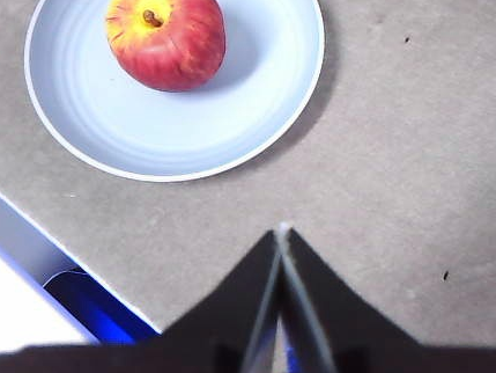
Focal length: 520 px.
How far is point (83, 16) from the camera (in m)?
0.371
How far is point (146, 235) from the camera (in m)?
0.329
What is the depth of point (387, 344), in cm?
7.7
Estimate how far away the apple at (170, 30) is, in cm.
31.6
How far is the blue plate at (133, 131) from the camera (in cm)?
34.3
